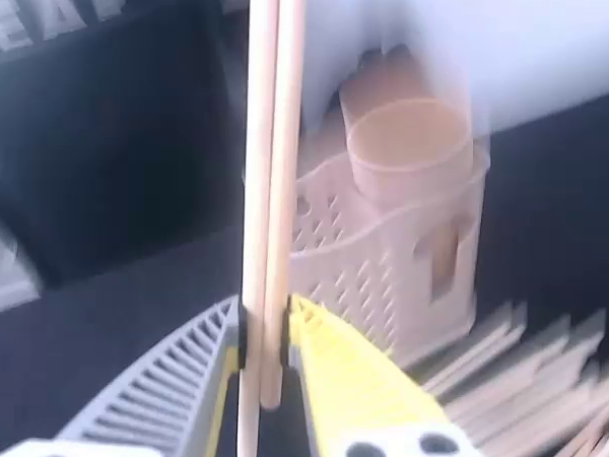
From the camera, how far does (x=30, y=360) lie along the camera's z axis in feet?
1.464

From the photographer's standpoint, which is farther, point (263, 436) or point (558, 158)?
point (558, 158)

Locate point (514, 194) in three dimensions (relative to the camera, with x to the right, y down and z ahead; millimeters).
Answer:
(217, -35, 484)

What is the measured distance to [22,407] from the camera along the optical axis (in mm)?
406

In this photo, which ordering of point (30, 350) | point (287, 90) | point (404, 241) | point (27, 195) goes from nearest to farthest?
point (287, 90), point (404, 241), point (30, 350), point (27, 195)

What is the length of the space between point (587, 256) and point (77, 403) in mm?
463

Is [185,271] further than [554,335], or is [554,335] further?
[185,271]

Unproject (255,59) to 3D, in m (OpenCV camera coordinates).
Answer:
(-0.011, -0.039, 0.106)

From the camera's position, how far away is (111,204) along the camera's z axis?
0.714m

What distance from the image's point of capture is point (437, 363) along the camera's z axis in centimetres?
36.5

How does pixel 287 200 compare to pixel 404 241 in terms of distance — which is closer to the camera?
pixel 287 200

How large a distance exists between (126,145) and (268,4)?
631 millimetres

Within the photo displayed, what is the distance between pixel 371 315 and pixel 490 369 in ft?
0.345

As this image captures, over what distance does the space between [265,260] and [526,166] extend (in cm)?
47.1

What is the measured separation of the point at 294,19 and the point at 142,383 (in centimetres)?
8.3

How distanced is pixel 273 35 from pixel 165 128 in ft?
2.029

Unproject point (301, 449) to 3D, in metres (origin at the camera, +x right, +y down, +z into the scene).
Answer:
(-0.002, 0.157, 0.332)

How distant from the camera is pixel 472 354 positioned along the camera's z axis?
14.37 inches

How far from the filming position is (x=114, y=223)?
732 millimetres

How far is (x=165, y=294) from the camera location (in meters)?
0.479

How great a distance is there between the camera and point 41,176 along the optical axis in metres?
0.657

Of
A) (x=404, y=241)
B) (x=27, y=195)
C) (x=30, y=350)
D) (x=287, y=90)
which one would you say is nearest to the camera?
(x=287, y=90)

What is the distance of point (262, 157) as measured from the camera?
4.44 inches
